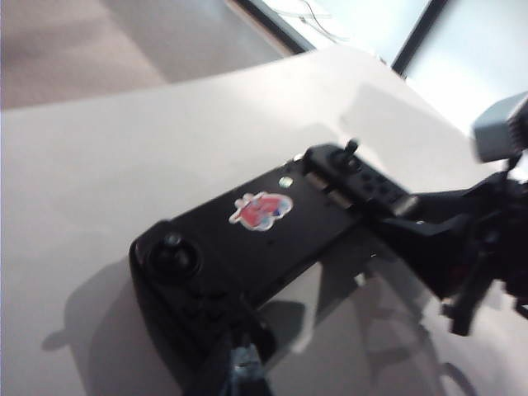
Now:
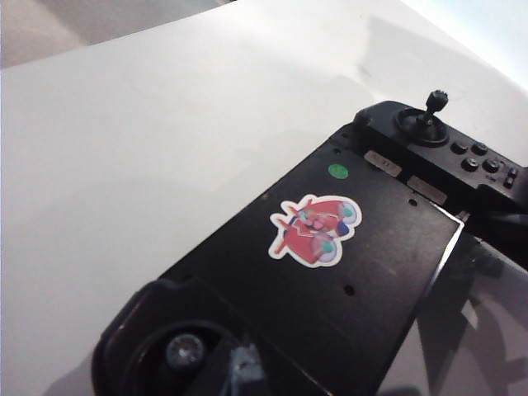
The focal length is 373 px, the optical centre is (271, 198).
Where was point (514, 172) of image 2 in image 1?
[398, 195]
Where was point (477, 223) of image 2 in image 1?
[371, 224]
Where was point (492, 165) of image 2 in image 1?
[385, 189]
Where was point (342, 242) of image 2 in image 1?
[274, 219]
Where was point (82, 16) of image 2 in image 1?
[163, 54]
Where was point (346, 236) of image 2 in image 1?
[277, 216]
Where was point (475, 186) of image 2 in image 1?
[368, 200]
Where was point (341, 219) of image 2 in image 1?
[277, 207]
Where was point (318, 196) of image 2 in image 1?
[268, 193]
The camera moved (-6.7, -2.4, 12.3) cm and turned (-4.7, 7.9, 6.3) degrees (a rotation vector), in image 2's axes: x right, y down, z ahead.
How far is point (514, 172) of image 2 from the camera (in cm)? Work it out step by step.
Same point in image 1: (398, 195)
Lens distortion: small
Without the rotation = (398, 195) rotated by (4.7, -7.9, -6.3) degrees = (341, 154)
Disparity in x = 341 - 514 = -173 px
Pixels from centre = 341 - 271 = 70 px
Depth = (focal length * move right - pixels from centre * move ahead) / disparity = (373 * (-6.7) - 70 * 12.3) / (-173) = (-2499.1 - 861) / (-173) = -3360.1 / (-173) = 19.4 cm
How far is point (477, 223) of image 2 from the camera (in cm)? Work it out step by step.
Same point in image 1: (371, 224)
Lens distortion: small
Without the rotation = (371, 224) rotated by (4.7, -7.9, -6.3) degrees = (318, 185)
Disparity in x = 318 - 477 = -159 px
Pixels from centre = 318 - 271 = 47 px
Depth = (focal length * move right - pixels from centre * move ahead) / disparity = (373 * (-6.7) - 47 * 12.3) / (-159) = (-2499.1 - 578.1) / (-159) = -3077.2 / (-159) = 19.4 cm
